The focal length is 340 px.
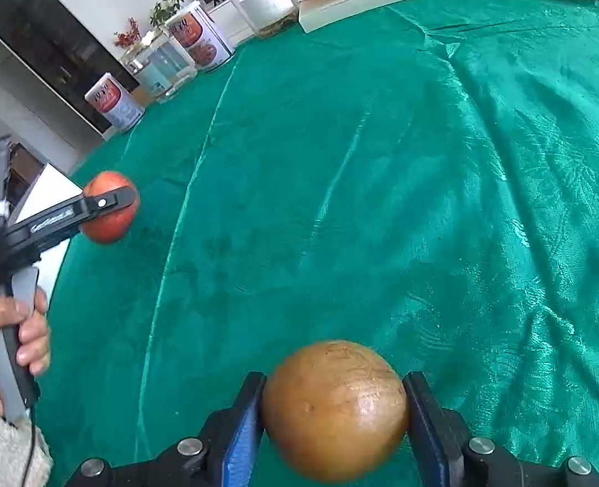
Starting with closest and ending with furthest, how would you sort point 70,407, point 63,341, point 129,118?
point 70,407
point 63,341
point 129,118

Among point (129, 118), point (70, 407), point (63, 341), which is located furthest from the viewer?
point (129, 118)

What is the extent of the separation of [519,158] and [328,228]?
0.114 meters

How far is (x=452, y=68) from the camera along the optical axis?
0.222 meters

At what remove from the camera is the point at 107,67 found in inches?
103.04

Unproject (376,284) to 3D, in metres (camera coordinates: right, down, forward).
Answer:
(0.036, 0.019, 0.157)

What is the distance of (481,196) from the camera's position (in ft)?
0.503

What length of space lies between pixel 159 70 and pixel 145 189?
0.919ft

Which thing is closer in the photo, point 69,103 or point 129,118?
point 129,118

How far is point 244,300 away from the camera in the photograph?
19.3 cm

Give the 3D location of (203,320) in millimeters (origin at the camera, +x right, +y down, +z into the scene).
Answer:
(-60, 46, 202)

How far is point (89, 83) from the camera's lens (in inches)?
106.08

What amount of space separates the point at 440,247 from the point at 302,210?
8.9 centimetres

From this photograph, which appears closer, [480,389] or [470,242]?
[480,389]

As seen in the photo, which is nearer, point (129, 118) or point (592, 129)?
point (592, 129)

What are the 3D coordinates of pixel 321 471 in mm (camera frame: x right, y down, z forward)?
(5, 65, 83)

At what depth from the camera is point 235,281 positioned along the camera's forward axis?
0.674 ft

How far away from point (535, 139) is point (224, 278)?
204 millimetres

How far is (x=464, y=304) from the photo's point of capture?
13.0 cm

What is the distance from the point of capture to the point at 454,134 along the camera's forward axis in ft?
0.602

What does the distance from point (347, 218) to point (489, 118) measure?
0.361 ft

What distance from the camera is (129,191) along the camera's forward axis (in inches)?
11.27

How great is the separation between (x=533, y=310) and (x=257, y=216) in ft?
0.566
